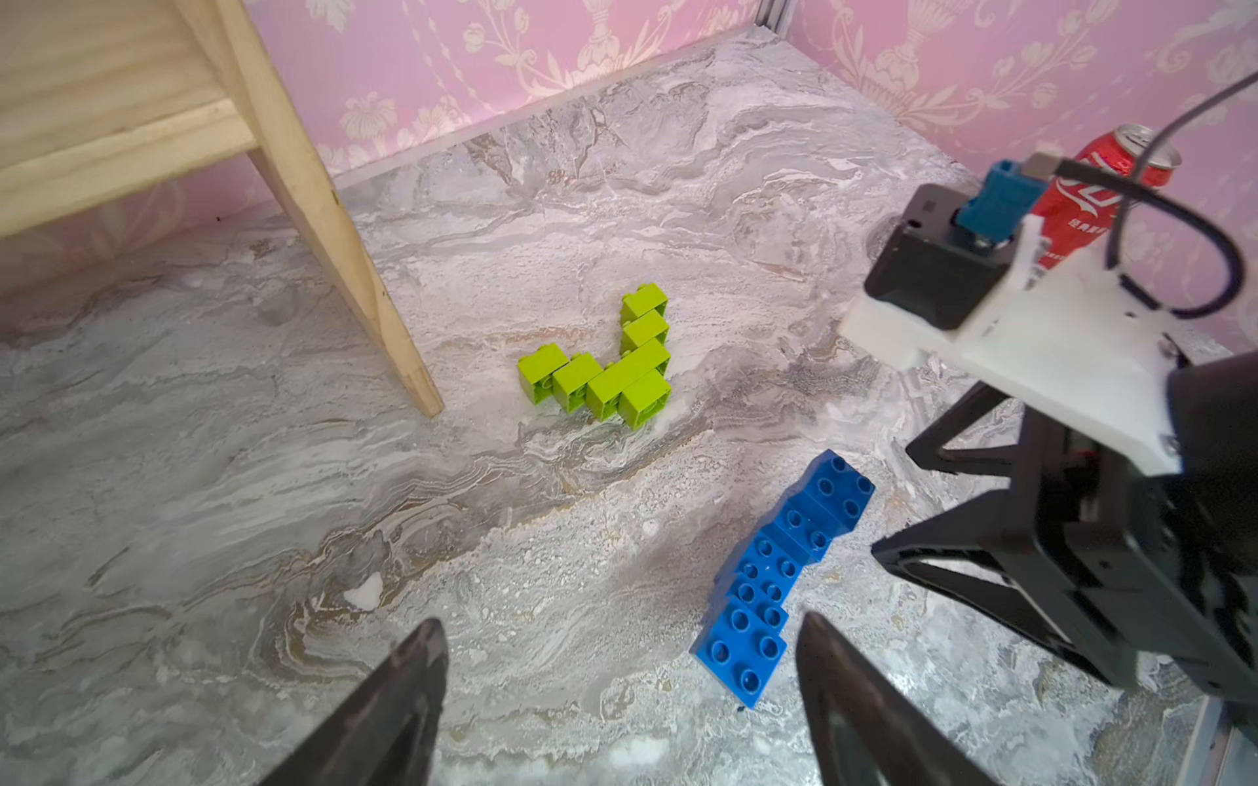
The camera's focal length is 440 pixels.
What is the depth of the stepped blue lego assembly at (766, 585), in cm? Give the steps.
Actual size ≈ 12.7 cm
Edges: (716, 675), (839, 456)
Size in pixels = √((839 − 716)² + (675 − 456)²) = 251 px
Depth = focal length × actual size ÷ size in pixels = 440 × 12.7 ÷ 251 = 22.3 cm
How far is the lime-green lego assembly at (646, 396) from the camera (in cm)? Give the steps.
Actual size ≈ 3.9 cm
Edges: (622, 416), (666, 381)
Size in pixels = √((666 − 622)² + (416 − 381)²) = 56 px
Depth = focal length × actual size ÷ size in pixels = 440 × 3.9 ÷ 56 = 30.6 cm
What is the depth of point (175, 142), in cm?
12.7
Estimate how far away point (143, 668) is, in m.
0.237
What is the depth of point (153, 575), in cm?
25.6
